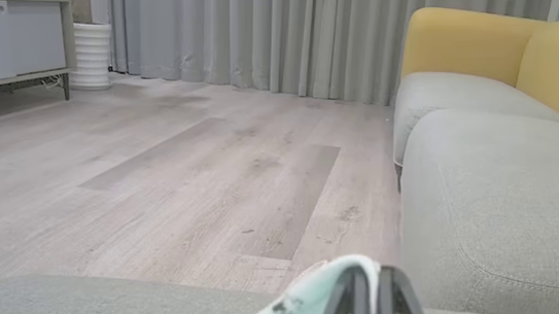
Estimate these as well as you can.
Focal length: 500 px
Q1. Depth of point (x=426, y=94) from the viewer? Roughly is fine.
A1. In camera coordinates, point (x=426, y=94) has a depth of 1.9m.

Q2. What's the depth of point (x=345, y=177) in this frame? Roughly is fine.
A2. Point (x=345, y=177) has a depth from the camera of 1.9m.

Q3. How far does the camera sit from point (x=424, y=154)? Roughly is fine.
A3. Point (x=424, y=154) lies at roughly 1.1m from the camera.

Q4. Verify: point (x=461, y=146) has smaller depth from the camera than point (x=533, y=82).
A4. Yes

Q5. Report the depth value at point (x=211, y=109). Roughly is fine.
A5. From the look of it, point (x=211, y=109) is 3.0m from the camera.

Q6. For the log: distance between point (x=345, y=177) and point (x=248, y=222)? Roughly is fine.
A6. The straight-line distance between point (x=345, y=177) and point (x=248, y=222) is 0.6m.

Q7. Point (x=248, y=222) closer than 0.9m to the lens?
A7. No

